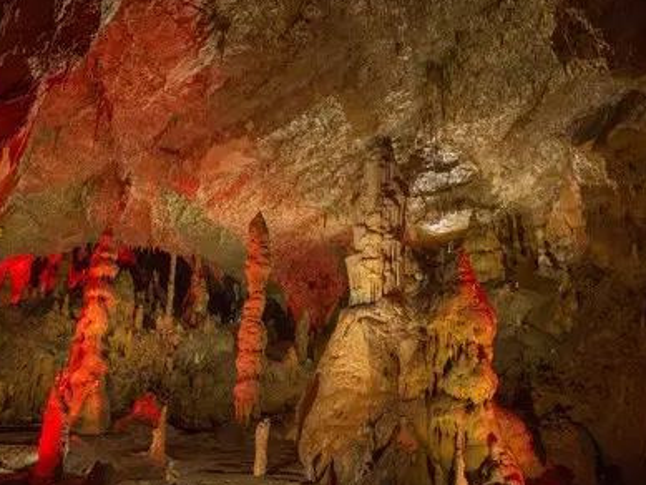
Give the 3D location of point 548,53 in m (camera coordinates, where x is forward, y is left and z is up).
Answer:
(10.87, -3.80, 3.17)

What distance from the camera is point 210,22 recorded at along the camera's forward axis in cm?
995

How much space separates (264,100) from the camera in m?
12.1

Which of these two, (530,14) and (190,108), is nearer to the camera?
(530,14)

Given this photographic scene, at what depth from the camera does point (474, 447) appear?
10.9 metres

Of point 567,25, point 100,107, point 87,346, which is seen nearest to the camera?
point 567,25

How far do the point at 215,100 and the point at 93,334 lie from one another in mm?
5782

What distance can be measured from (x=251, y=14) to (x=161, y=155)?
15.1 feet

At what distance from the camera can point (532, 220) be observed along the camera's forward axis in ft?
50.1

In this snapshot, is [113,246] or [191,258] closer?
[113,246]

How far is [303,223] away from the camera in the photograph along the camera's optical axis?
1643 centimetres

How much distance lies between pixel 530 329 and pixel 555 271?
1.45 meters

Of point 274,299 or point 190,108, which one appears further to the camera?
point 274,299

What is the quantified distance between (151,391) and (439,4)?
560 inches

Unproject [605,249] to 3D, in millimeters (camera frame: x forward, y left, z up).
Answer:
(13456, -5847, -155)

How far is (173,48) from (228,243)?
25.6 feet

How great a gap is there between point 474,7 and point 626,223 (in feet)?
18.7

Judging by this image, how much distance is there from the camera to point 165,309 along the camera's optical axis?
2190cm

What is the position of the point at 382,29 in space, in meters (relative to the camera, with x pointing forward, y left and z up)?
(10.42, -0.96, 3.39)

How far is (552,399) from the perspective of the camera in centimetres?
1362

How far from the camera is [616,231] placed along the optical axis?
13.1 metres

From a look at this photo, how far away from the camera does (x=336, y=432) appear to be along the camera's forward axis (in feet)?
40.6

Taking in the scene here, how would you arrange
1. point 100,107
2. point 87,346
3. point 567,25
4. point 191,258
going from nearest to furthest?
point 567,25, point 100,107, point 87,346, point 191,258
